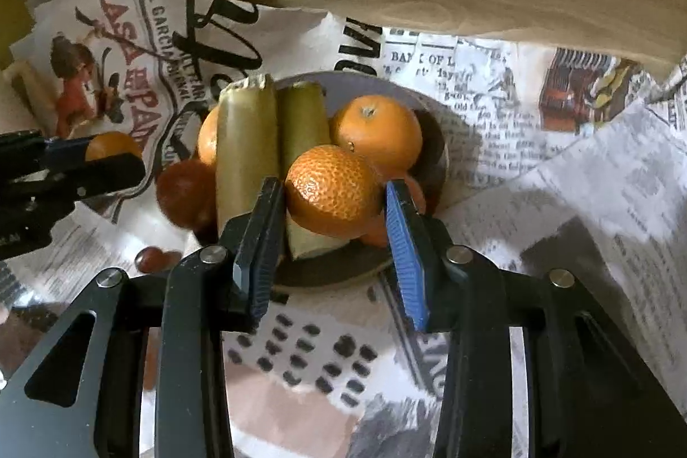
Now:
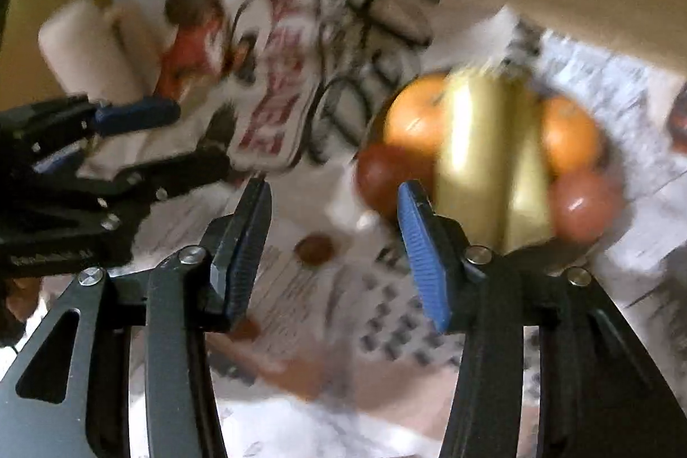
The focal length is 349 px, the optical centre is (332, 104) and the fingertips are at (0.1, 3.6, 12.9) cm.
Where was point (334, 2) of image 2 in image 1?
[163, 39]
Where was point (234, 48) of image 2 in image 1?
[105, 89]
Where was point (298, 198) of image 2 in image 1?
[146, 217]
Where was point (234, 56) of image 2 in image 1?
[106, 95]
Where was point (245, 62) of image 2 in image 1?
[114, 100]
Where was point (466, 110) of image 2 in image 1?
[228, 122]
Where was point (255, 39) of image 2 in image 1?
[118, 79]
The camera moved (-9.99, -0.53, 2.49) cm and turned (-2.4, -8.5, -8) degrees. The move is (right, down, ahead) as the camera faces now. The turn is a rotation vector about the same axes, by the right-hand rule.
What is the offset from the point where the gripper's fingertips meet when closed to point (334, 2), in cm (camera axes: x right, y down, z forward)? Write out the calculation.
In image 1: (163, 39)
Lens distortion: too large to triangulate
Depth by eye ≈ 27.9 cm
Right of the camera ≈ 0.2 cm
Down from the camera ≈ -8.4 cm
From the fingertips = (right, down, depth) - fingertips = (0.2, -8.4, 27.9) - (0.1, 3.6, 12.9) = (0.1, -12.0, 15.0) cm
Would the fingertips close on that exact spot? no
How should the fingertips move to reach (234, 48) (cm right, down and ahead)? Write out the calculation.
In image 1: (105, 89)
Lens distortion: too large to triangulate
Depth by eye ≈ 34.7 cm
Right of the camera ≈ -10.1 cm
Down from the camera ≈ -5.8 cm
From the fingertips = (right, down, depth) - fingertips = (-10.1, -5.8, 34.7) - (0.1, 3.6, 12.9) = (-10.2, -9.4, 21.8) cm
Would the fingertips close on that exact spot? no
